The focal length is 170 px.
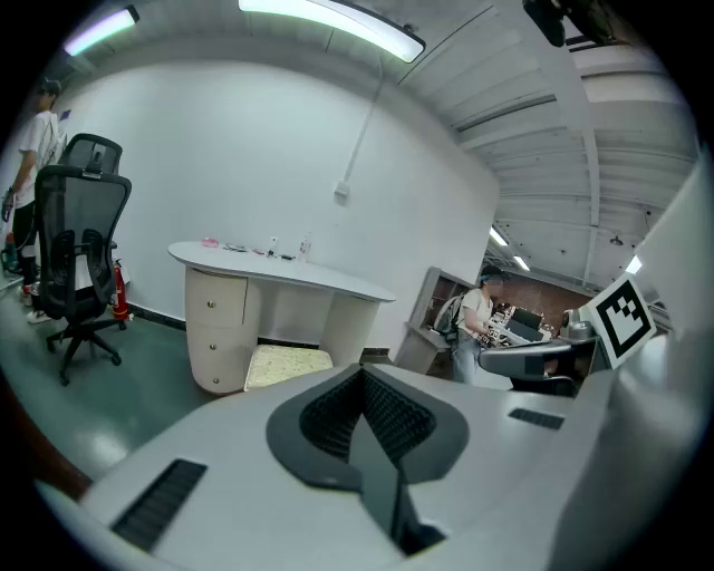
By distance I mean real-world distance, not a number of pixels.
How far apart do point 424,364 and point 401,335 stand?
0.379 meters

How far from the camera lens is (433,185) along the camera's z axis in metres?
1.339

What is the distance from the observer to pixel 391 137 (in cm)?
109.4

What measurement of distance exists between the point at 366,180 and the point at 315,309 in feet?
3.422

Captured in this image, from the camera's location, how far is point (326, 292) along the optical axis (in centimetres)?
123.8

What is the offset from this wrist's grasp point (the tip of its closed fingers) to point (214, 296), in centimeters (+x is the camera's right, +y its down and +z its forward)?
(-54.9, -0.6, 41.4)

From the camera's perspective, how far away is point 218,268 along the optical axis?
1.621 ft

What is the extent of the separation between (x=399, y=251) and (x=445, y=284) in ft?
1.961

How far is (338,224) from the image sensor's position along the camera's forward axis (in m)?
1.143

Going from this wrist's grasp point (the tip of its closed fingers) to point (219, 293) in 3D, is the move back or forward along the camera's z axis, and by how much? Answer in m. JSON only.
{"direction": "forward", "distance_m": 0.423}

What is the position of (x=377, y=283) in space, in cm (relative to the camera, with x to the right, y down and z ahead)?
(16.3, 0.2, 137.8)

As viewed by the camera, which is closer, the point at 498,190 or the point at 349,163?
the point at 349,163

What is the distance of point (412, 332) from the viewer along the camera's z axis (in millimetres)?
1575

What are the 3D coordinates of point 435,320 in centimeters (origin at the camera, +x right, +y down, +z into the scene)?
(79.0, 37.8, 160.0)

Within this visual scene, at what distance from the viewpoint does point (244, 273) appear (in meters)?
0.562

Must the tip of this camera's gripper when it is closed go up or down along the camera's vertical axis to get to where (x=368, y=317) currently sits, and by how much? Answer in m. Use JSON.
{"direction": "down", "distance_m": 0.132}

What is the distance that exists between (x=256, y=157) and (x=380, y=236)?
1042 mm

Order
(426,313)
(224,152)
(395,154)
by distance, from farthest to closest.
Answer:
(426,313) > (395,154) > (224,152)

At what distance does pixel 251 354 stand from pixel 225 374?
6.57 inches

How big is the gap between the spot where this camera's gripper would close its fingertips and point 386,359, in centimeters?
168.5

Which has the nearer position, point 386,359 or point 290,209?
point 290,209

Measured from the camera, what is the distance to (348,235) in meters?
1.189

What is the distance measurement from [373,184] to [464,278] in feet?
4.826

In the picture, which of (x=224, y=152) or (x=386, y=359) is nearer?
(x=224, y=152)

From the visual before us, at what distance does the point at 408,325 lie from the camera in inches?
61.09

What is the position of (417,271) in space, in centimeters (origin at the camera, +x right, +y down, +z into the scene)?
(55.2, -11.1, 149.8)

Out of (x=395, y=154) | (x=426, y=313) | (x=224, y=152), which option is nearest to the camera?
(x=224, y=152)
